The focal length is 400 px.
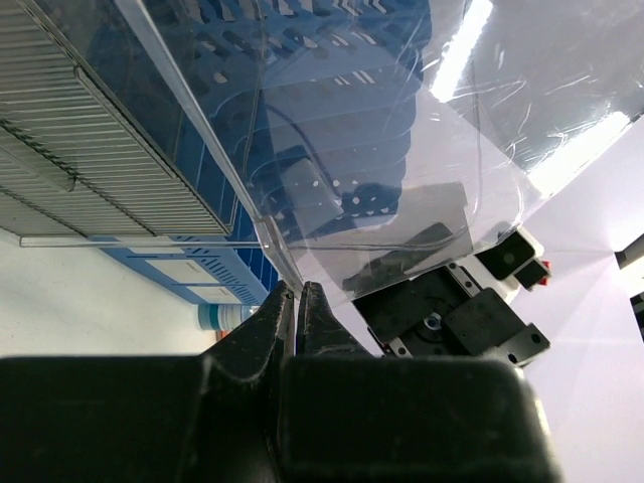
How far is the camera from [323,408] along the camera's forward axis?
0.103 feet

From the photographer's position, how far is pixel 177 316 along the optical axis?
532mm

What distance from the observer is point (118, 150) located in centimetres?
22.3

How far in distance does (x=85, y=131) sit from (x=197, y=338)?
438 mm

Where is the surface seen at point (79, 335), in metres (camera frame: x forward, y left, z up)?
(0.342, 0.205, -0.079)

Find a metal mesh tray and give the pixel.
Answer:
(70, 151)

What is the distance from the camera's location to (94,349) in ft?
1.19

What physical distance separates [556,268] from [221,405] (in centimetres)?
121.4

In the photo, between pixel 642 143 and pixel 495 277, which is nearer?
pixel 495 277

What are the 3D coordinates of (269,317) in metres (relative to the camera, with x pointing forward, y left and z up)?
(0.104, 0.012, -0.019)

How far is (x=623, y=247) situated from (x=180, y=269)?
47.25 inches

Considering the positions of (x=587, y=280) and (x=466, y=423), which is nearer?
(x=466, y=423)

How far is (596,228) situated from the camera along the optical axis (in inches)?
39.92

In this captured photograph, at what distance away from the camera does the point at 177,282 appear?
476 millimetres

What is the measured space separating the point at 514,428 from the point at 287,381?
0.02m

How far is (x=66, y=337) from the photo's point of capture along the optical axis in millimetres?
327

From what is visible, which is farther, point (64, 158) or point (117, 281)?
point (117, 281)

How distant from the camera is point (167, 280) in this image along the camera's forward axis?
1.525 ft
